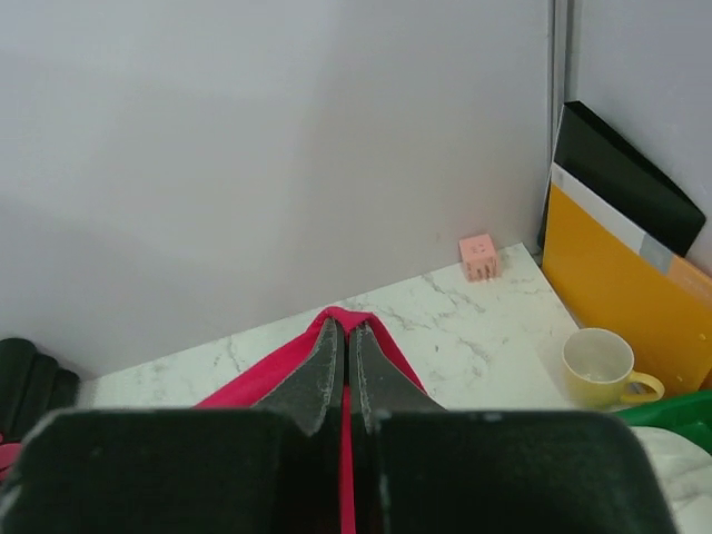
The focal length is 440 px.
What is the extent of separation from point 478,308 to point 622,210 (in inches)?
11.24

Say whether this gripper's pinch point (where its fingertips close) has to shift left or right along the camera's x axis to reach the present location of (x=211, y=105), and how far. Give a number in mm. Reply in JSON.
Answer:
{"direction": "left", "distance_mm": 191}

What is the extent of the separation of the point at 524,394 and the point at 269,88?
22.22 inches

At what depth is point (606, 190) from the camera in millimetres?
568

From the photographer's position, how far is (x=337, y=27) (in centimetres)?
54.3

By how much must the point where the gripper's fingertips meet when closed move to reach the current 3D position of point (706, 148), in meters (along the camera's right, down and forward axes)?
(0.352, -0.139, 0.277)

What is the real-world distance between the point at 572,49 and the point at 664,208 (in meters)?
0.254

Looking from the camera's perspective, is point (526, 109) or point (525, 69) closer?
point (525, 69)

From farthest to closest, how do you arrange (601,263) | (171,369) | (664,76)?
(171,369) > (601,263) > (664,76)

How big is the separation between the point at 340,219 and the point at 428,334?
250 mm

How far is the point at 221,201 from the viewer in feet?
2.253

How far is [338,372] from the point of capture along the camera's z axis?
0.319 ft

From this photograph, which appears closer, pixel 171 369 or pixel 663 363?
pixel 663 363

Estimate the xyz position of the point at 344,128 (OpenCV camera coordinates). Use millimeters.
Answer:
(-14, -204, 633)

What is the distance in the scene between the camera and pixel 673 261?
0.484 m

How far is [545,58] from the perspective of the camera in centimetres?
60.4

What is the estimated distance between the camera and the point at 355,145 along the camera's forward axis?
65.4 cm

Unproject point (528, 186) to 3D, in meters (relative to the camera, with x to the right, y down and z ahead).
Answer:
(0.304, -0.142, 0.751)

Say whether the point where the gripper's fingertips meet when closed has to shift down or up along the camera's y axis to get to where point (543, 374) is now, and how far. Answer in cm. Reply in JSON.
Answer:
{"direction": "down", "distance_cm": 13.9}

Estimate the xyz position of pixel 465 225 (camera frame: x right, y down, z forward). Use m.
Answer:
(0.202, -0.078, 0.789)

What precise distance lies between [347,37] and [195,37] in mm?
189

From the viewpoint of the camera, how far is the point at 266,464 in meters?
0.032

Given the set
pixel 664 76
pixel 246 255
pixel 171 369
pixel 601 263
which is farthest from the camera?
pixel 171 369

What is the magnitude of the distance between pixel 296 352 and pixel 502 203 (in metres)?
0.691

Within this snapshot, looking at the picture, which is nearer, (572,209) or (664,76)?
(664,76)

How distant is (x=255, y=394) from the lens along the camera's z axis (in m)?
0.150

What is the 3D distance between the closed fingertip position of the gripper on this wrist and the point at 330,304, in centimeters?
73.2
